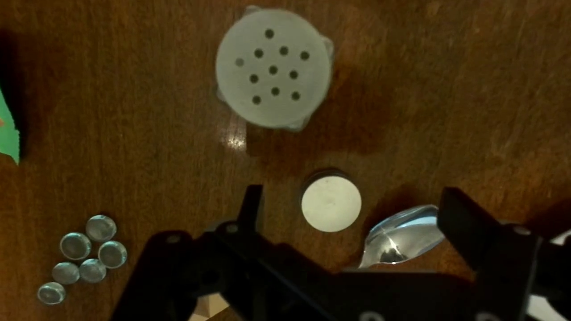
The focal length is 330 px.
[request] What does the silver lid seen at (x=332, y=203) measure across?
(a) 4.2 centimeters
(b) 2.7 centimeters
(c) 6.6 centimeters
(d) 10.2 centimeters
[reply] a
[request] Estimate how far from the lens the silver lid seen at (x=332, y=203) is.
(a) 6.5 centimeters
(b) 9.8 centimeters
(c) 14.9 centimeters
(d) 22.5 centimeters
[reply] d
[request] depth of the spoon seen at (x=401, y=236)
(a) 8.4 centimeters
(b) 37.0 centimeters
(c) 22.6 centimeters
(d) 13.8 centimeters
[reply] c
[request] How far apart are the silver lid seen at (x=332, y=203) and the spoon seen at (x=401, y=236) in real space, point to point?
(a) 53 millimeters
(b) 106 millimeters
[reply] a
